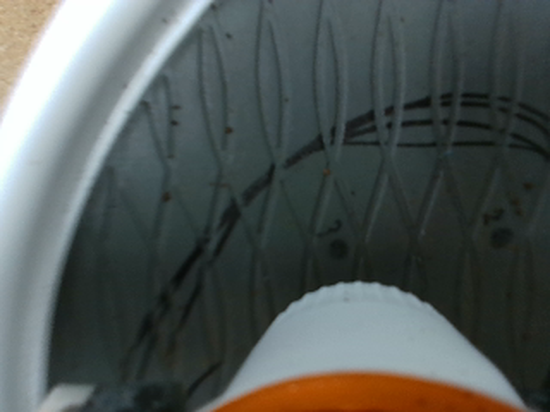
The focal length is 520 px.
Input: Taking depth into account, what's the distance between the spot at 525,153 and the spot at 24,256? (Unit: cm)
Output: approximately 9.2 cm
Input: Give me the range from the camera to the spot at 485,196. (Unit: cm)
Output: approximately 9.6 cm
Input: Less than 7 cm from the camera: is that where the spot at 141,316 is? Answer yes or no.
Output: no
